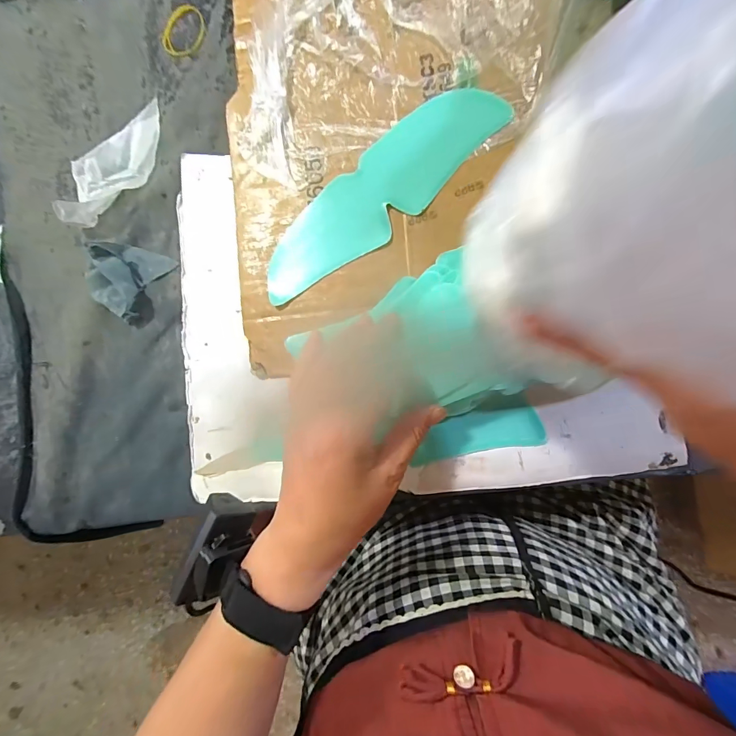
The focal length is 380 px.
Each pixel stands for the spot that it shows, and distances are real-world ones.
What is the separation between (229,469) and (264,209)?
0.220 meters

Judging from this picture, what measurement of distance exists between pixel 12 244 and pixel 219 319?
20.6cm

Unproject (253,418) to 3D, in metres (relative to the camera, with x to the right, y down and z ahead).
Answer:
(-0.098, 0.043, 0.323)

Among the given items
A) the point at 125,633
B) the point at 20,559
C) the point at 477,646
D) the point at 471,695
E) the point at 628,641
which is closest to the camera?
the point at 471,695

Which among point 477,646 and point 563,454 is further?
point 563,454

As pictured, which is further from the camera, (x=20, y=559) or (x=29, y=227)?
(x=20, y=559)

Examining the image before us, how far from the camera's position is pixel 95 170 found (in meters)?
0.334

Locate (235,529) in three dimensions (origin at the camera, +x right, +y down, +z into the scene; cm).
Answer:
(-9.1, 11.1, 26.1)

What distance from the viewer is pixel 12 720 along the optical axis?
1.084 m

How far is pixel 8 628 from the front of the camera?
3.914 feet

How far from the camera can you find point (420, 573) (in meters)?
0.322

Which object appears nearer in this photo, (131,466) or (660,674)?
(660,674)

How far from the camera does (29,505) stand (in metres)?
0.326

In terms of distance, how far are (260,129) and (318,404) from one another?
0.235m

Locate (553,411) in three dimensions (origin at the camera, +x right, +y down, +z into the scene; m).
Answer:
(0.143, 0.033, 0.291)

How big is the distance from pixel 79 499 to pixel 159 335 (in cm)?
15.9

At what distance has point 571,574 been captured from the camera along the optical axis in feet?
1.044

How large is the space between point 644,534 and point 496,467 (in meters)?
0.209

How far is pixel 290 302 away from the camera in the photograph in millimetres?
310

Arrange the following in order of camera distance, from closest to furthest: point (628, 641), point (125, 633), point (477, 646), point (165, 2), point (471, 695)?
point (471, 695) → point (477, 646) → point (628, 641) → point (165, 2) → point (125, 633)

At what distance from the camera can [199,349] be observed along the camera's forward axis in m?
0.325

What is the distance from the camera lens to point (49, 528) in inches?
12.89

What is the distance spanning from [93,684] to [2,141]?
1408 mm
